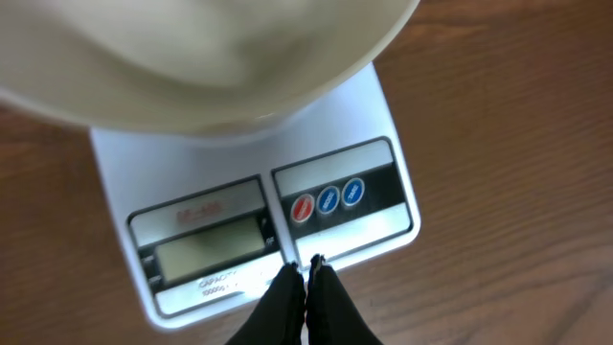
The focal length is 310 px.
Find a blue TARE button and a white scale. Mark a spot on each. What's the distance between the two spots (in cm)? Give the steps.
Blue TARE button: pixel (354, 188), depth ≈ 16.6 cm
White scale: pixel (228, 210), depth ≈ 15.6 cm
Difference across the image ≈ 6.5 cm
Depth difference = 16.6 − 15.6 = 1.0 cm
Straight-line distance = √(difference across the image² + depth difference²) = √(6.5² + 1.0²) = 6.6 cm
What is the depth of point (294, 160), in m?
0.16
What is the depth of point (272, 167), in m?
0.16
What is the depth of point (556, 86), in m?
0.21
